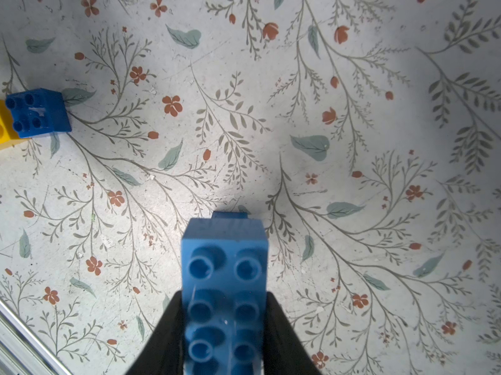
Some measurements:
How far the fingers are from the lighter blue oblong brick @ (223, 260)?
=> about 4 cm
